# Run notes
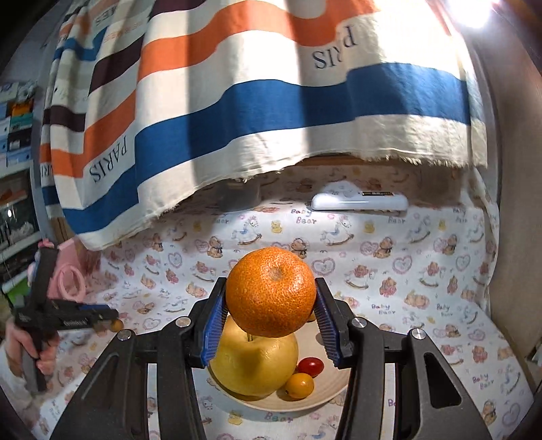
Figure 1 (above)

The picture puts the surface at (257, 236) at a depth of 30.4 centimeters.
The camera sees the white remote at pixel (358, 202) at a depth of 26.0 centimeters.
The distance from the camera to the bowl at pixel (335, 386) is 15.8 centimeters.
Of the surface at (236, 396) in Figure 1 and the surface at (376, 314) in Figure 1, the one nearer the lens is the surface at (236, 396) in Figure 1.
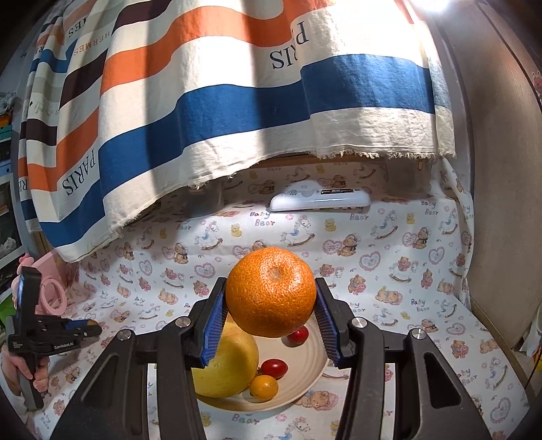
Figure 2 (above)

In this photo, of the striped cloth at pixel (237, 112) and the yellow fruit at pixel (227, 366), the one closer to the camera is the yellow fruit.
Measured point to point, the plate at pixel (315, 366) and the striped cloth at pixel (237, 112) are 30.8 centimeters apart.
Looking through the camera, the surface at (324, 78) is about 18.1 centimeters away.
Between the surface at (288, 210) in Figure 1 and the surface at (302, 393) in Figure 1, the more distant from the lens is the surface at (288, 210) in Figure 1.
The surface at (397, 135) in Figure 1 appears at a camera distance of 18.0 centimeters.
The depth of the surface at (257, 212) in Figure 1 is 31.3 centimeters.
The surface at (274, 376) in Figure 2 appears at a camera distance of 17.4 centimeters.
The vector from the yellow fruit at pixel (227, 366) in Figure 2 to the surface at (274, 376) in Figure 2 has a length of 6.2 centimeters.
